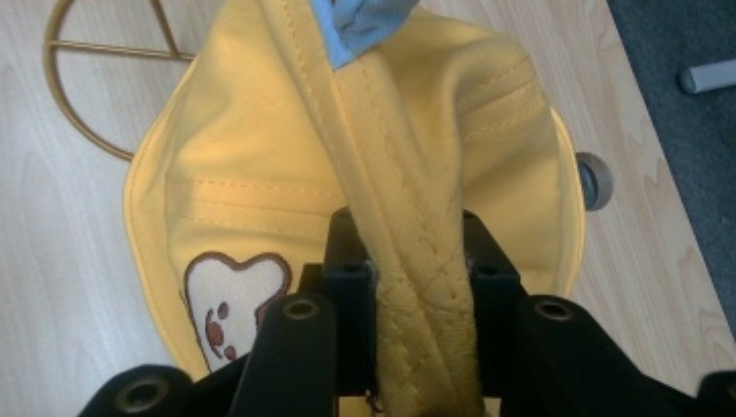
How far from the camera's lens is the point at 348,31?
83mm

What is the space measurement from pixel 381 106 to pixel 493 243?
0.036m

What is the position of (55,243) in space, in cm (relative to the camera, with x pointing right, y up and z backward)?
(-19.5, -2.2, -26.9)

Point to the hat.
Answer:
(253, 169)

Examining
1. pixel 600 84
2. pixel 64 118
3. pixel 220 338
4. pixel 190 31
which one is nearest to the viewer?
pixel 220 338

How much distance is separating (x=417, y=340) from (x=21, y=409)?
289 millimetres

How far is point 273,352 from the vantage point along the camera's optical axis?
6.2 centimetres

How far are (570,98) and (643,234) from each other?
13.1cm

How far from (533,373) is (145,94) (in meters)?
0.309

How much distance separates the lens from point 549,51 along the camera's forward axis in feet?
1.262

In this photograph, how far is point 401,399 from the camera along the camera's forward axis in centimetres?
8.0

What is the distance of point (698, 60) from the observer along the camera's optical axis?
127.7 cm

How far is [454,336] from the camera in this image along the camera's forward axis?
0.079 metres

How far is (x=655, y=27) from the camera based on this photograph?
1256 millimetres

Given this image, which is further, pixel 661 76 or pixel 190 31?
pixel 661 76

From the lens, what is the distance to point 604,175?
377 mm

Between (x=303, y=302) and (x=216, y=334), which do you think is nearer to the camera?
(x=303, y=302)

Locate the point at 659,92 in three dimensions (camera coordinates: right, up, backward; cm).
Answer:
(79.2, 31.4, -122.1)
